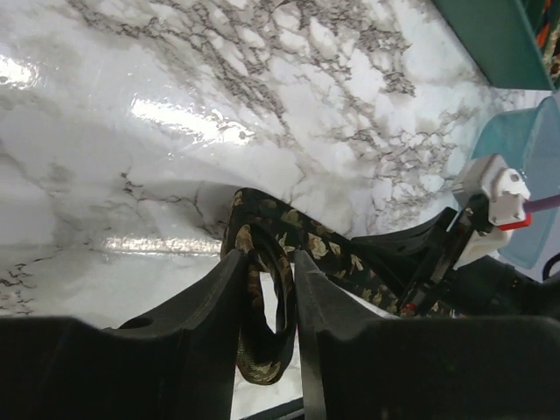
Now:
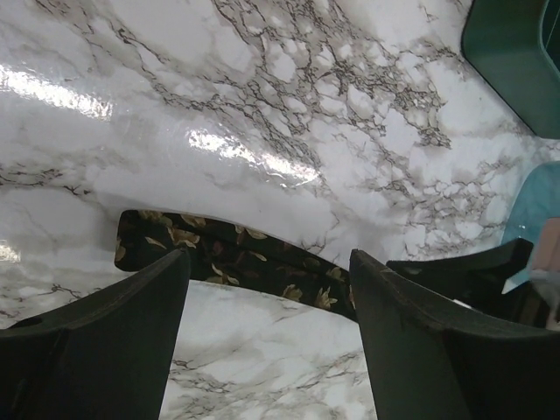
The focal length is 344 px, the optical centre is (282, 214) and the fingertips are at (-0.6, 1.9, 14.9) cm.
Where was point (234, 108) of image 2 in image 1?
[178, 38]
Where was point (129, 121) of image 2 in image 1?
[38, 46]
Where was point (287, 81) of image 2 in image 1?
[241, 8]
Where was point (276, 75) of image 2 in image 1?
[228, 1]
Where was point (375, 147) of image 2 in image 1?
[340, 92]
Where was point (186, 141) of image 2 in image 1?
[120, 77]
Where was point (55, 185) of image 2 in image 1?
out of view
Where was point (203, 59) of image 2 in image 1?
out of view
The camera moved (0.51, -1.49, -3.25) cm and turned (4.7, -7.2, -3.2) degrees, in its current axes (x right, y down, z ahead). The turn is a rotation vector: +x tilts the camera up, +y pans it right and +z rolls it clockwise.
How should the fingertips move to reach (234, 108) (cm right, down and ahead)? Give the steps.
Match in image 1: (178, 38)
Lens distortion: small
Without the rotation = (178, 38) rotated by (-4.7, 7.2, 3.2) degrees = (235, 72)
Disparity in y = 72 - 108 = -36 px
Pixels from centre = 72 - 214 = -142 px
Depth = (focal length * move down - pixels from centre * move ahead) / disparity = (344 * (-1.49) - (-142) * (-3.25)) / (-36) = (-512.56 - 461.5) / (-36) = -974.06 / (-36) = 27.1 cm
Right of the camera = (x - centre x) * depth / focal length = (234 - 282) * 27.1 / 344 = -3.8 cm
Down from the camera = (y - centre y) * depth / focal length = (108 - 214) * 27.1 / 344 = -8.4 cm
Offset = (right, down, depth) - fingertips = (-3.8, -8.4, 27.1) - (-0.6, 1.9, 14.9) = (-3.2, -10.3, 12.2) cm
Between the fingers? no
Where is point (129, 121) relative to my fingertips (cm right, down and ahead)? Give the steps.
Match in image 1: (38, 46)
Lens distortion: small
Without the rotation = (38, 46) rotated by (-4.7, 7.2, 3.2) degrees = (113, 80)
Disparity in y = 80 - 121 = -41 px
Pixels from centre = 80 - 214 = -134 px
Depth = (focal length * move down - pixels from centre * move ahead) / disparity = (344 * (-1.49) - (-134) * (-3.25)) / (-41) = (-512.56 - 435.5) / (-41) = -948.06 / (-41) = 23.1 cm
Right of the camera = (x - centre x) * depth / focal length = (129 - 282) * 23.1 / 344 = -10.3 cm
Down from the camera = (y - centre y) * depth / focal length = (121 - 214) * 23.1 / 344 = -6.2 cm
Offset = (right, down, depth) - fingertips = (-10.3, -6.2, 23.1) - (-0.6, 1.9, 14.9) = (-9.7, -8.1, 8.2) cm
Between the fingers? no
